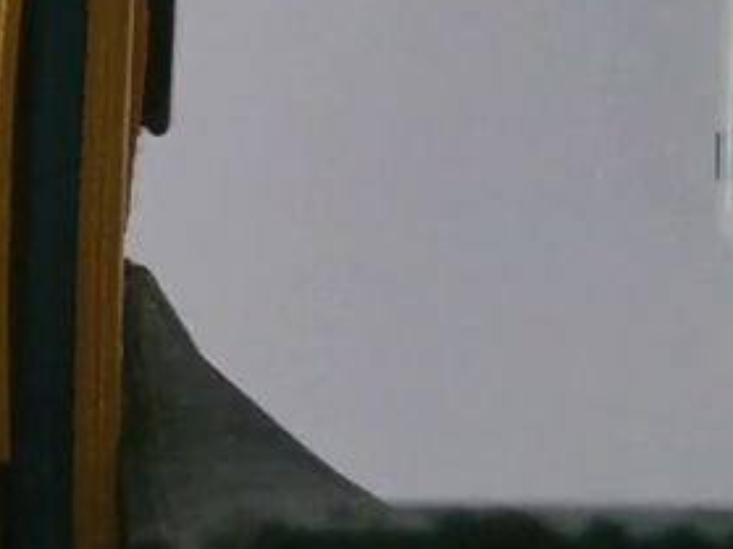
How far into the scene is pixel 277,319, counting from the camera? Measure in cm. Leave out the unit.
70.8
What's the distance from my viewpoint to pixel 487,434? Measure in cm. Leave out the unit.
72.0
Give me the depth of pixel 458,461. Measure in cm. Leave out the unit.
72.0
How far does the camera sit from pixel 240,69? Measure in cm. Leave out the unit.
69.9
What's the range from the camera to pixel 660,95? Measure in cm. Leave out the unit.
71.7
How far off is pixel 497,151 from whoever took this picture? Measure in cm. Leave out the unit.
71.3
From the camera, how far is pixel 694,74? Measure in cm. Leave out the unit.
71.8
